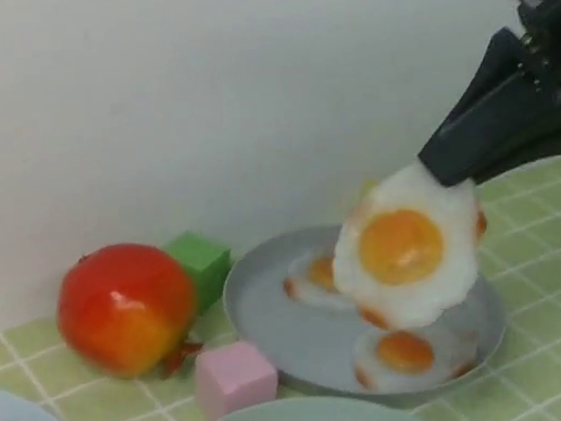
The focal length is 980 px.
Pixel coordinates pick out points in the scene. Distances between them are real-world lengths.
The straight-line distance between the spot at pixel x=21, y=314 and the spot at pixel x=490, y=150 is 33.3 cm.
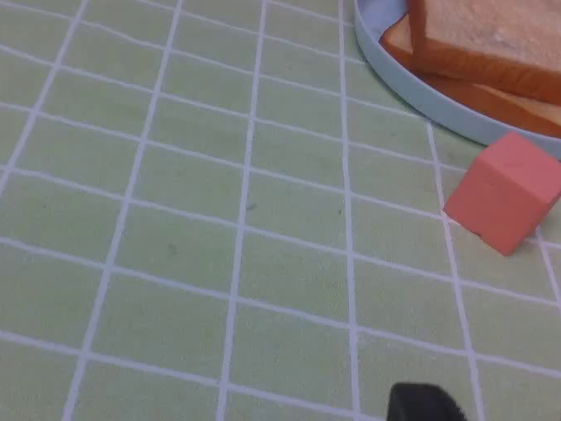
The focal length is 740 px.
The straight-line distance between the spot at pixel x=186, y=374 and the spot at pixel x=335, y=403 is 5.2 cm.
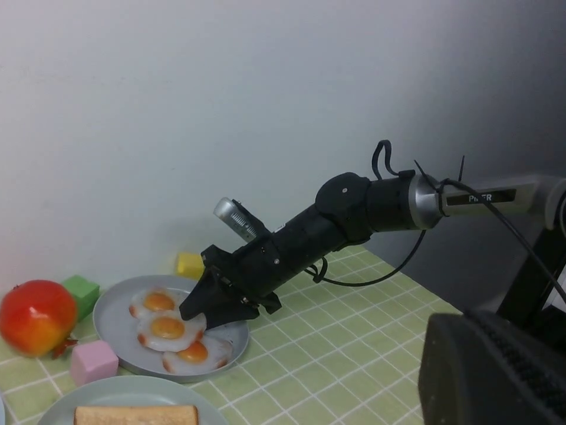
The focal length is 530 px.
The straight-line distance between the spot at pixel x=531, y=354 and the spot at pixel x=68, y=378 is 53.3 cm.
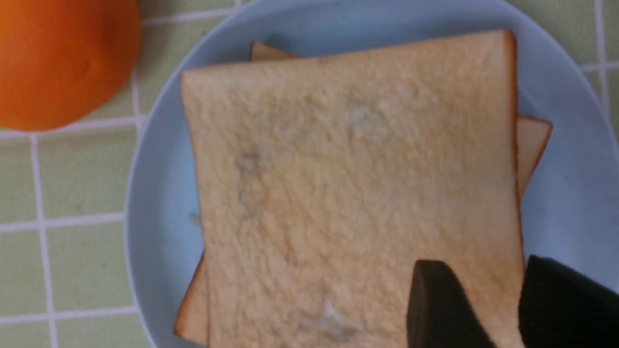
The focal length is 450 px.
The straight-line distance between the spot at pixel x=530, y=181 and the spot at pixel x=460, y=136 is 4.1 cm.
